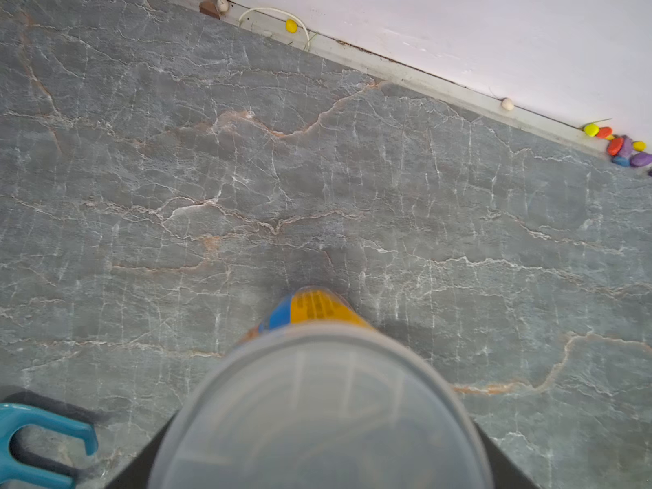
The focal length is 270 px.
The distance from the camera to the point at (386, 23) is 207 millimetres.
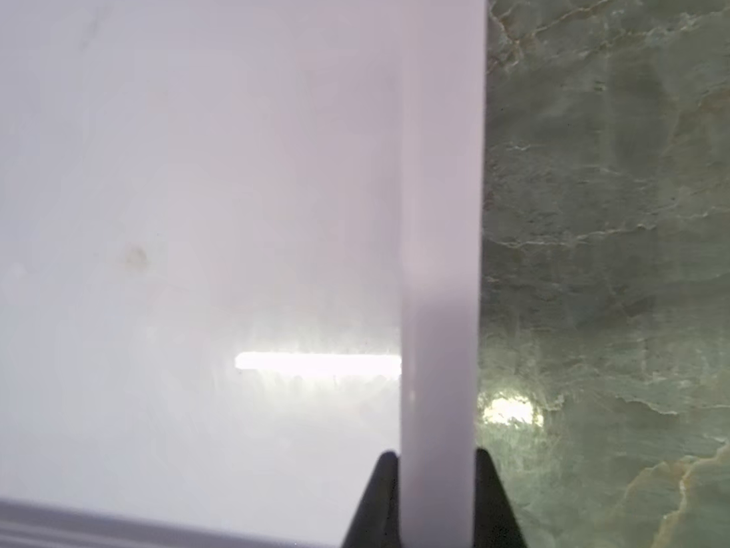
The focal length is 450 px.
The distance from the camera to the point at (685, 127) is 132 millimetres.
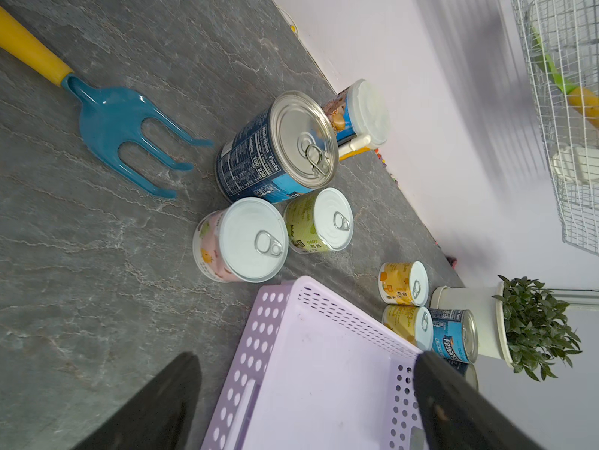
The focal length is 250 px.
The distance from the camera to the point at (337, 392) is 354 millimetres.
